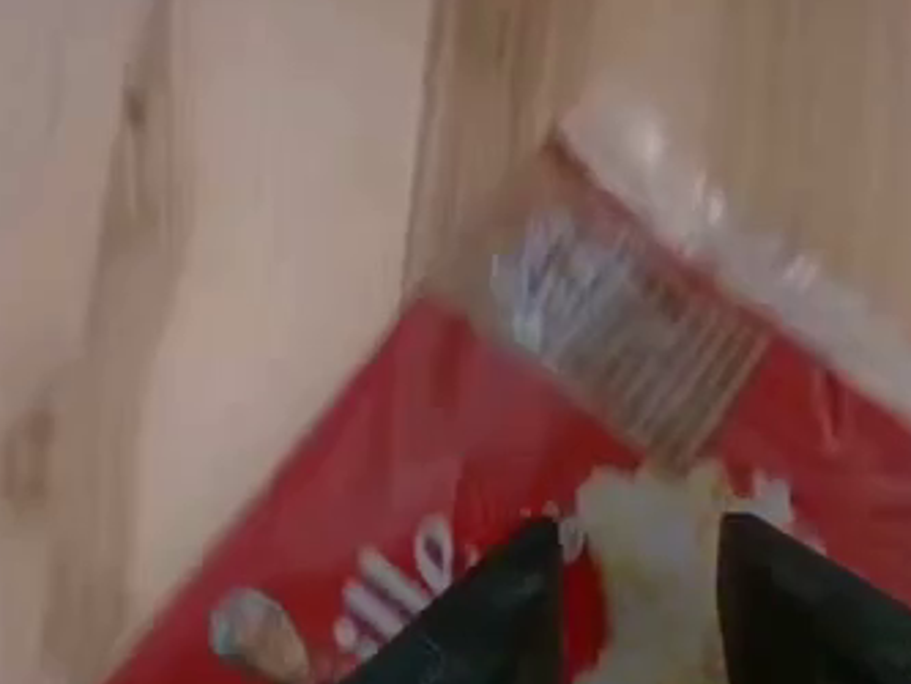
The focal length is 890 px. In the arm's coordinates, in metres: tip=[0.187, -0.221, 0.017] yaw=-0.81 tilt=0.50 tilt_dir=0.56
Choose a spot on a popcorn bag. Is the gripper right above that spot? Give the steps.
Popcorn bag: at (627, 378)
Where the gripper would land: (621, 563)
Offset right in the image ≈ 0.001 m
Offset up in the image ≈ 0.026 m
Image right, in the arm's axes = (cos(yaw), sin(yaw)) = (cos(-0.81), sin(-0.81)) = (0.689, -0.724)
Image up, in the arm's axes = (-sin(yaw), cos(yaw)) = (0.724, 0.689)
Move = offset right × image right + offset up × image up = 0.001 × (0.689, -0.724) + 0.026 × (0.724, 0.689) = (0.020, 0.017) m
New position = tip + move = (0.187, -0.221) + (0.020, 0.017) = (0.207, -0.204) m
Distance to move = √(0.020² + 0.017²) = 0.026 m
Lined up (within 0.02 m)? 0.026 ≥ 0.02, so no
